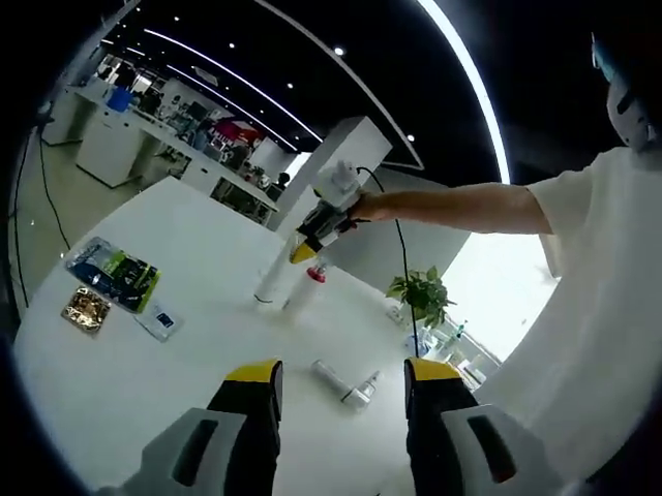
Tell me the distance between the small card @ (157, 322) and the red-collared bottle @ (308, 284). Report lengths in millimetres. Roughly is fine. About 307 millimeters.
Tell me which of the potted plant @ (424, 295) and the spot at pixel (231, 138) sits nearer to the lens. The potted plant @ (424, 295).
The spot at pixel (413, 208) — depth, in millimetres? Roughly is fine. About 374 millimeters.
